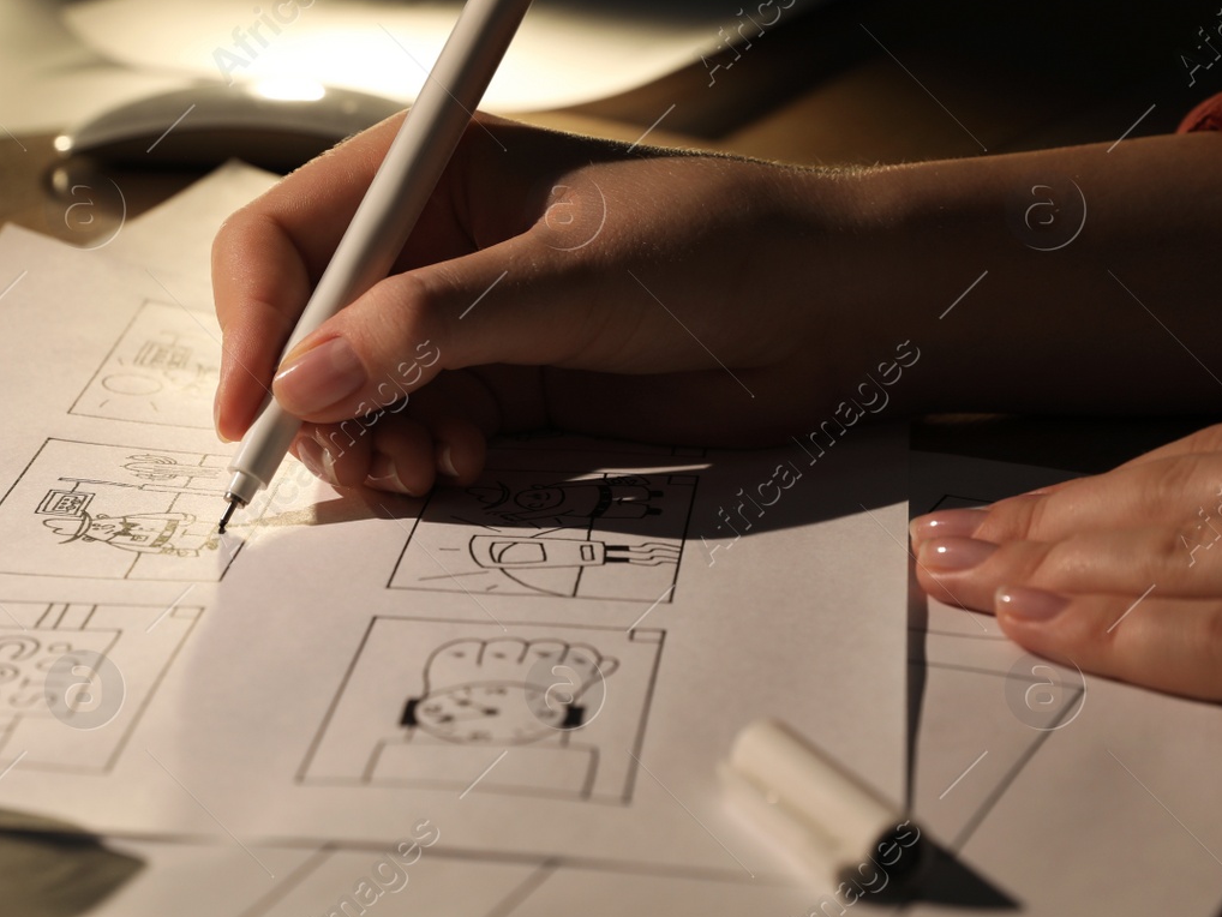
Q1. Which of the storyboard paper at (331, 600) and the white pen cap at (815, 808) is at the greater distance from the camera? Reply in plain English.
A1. From the camera's viewpoint, the farther of the storyboard paper at (331, 600) and the white pen cap at (815, 808) is the storyboard paper.

